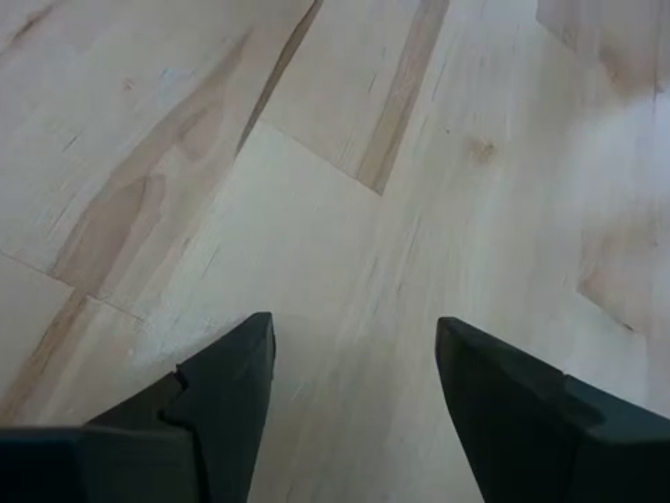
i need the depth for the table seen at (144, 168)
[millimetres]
Approximately 108 millimetres
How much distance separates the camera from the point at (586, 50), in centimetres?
Approximately 24 centimetres
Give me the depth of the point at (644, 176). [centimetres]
Approximately 23 centimetres
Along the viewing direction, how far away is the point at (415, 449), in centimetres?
Approximately 12 centimetres
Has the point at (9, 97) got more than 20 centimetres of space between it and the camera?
No
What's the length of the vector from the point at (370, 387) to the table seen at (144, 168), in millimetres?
Approximately 81 millimetres
